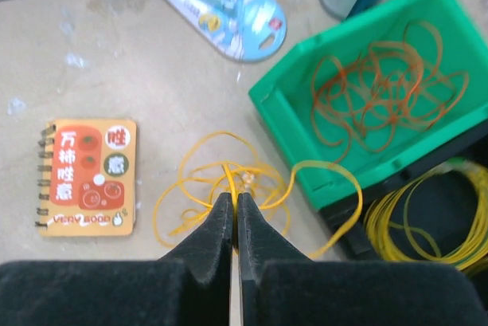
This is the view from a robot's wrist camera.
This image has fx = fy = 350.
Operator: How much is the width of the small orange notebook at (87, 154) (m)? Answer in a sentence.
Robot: The width of the small orange notebook at (87, 154) is 0.080 meters.
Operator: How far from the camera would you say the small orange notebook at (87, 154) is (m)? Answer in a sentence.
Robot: The camera sees the small orange notebook at (87, 154) at a depth of 0.308 meters.
